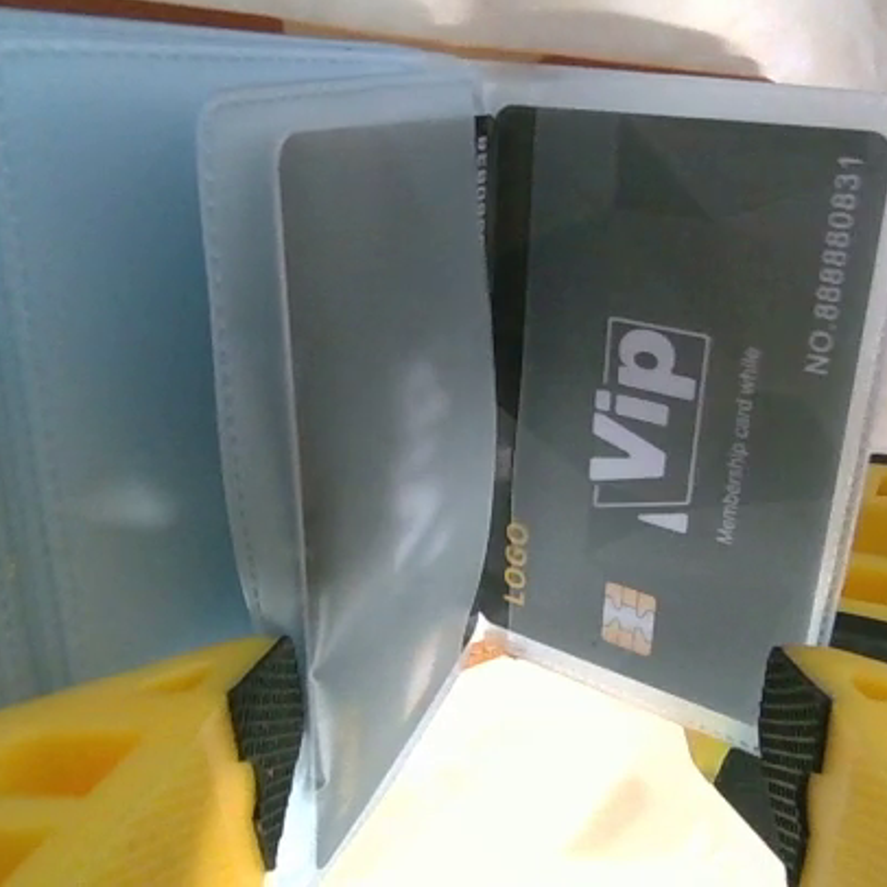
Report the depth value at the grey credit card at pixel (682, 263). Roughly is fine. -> The depth of the grey credit card at pixel (682, 263) is 109 millimeters.
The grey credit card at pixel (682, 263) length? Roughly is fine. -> From one end to the other, the grey credit card at pixel (682, 263) is roughly 81 millimeters.
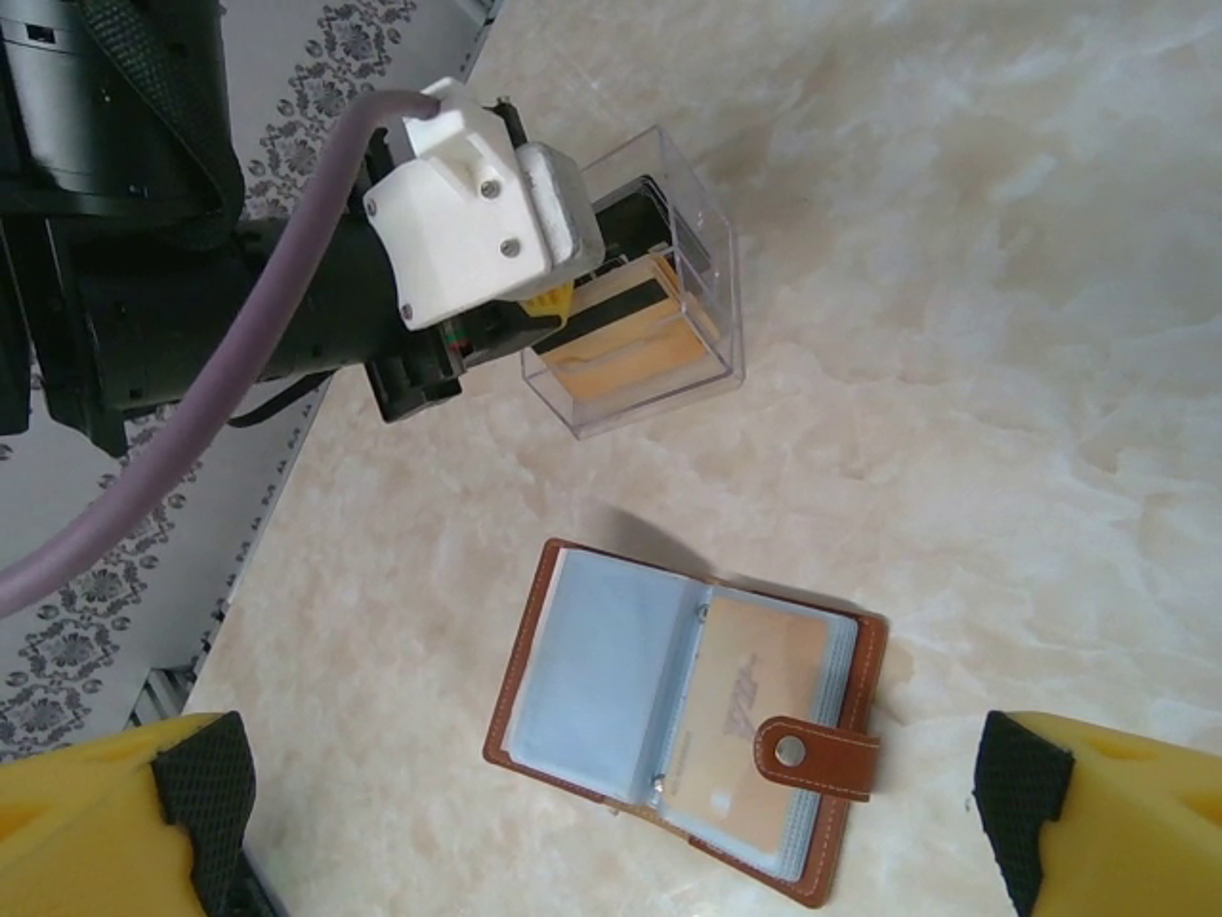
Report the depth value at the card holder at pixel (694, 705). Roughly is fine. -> The depth of the card holder at pixel (694, 705) is 304 millimeters.
